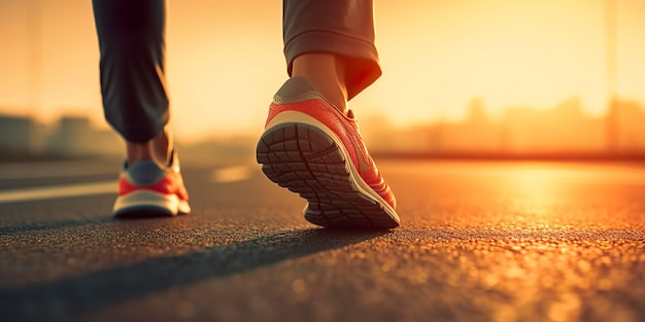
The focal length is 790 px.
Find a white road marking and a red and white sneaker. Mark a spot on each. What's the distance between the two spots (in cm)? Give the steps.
White road marking: at (231, 174), depth: about 362.1 cm
Red and white sneaker: at (324, 161), depth: about 100.6 cm
Gap in the image plane: about 42.3 cm
Depth gap = 362.1 - 100.6 = 261.5 cm
Total distance = sqrt(gap in the image plane^2 + depth gap^2) = sqrt(42.3^2 + 261.5^2) = 264.9 cm
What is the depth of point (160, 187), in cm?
141.4
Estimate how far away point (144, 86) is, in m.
1.35
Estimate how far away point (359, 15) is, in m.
1.10
